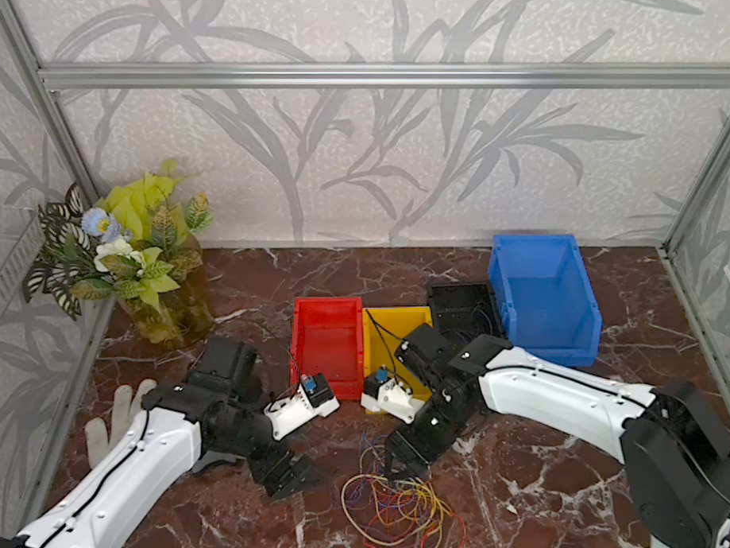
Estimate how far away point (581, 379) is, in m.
0.579
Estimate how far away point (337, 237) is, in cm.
126.4
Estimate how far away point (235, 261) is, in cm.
121.4
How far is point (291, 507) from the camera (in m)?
0.885
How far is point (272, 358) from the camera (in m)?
1.060
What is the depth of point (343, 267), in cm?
120.5
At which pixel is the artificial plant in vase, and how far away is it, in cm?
(133, 245), 91.4 cm
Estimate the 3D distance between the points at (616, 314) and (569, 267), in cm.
13.6
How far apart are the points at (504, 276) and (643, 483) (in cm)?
56.8
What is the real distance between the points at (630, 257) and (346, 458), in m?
0.733
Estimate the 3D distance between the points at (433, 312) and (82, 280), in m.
0.567
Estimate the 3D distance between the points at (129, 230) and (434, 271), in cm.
57.7
